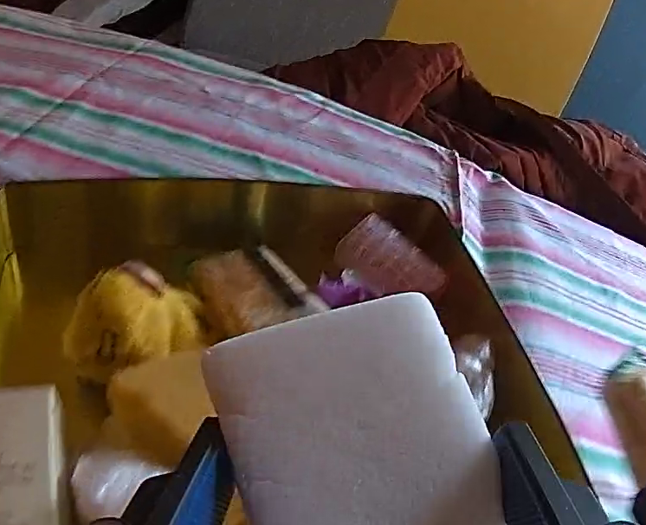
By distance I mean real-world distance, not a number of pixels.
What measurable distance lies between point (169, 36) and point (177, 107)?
0.670 meters

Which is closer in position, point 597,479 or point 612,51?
point 597,479

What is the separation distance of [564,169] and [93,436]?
0.584m

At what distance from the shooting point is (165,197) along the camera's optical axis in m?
0.297

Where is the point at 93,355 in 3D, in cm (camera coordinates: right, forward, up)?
(-10.4, 22.1, -4.0)

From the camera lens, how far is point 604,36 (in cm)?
85.9

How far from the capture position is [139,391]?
19.1 centimetres

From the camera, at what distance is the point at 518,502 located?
0.091 meters

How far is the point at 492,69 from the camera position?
3.038 ft

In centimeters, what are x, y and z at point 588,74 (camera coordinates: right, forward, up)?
(50.8, 89.9, 37.2)

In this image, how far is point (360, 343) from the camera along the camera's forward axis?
117 mm

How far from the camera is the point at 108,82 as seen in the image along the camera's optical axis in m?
0.444

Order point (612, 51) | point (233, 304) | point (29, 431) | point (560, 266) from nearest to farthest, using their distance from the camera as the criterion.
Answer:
point (29, 431)
point (233, 304)
point (560, 266)
point (612, 51)

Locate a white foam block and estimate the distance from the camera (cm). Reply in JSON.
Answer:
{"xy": [367, 514], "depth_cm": 9.8}

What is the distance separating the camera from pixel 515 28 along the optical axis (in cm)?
87.9

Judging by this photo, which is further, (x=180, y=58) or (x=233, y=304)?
(x=180, y=58)

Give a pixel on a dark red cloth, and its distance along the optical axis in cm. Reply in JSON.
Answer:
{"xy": [540, 132], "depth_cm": 61.0}

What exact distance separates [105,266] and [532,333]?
292 millimetres
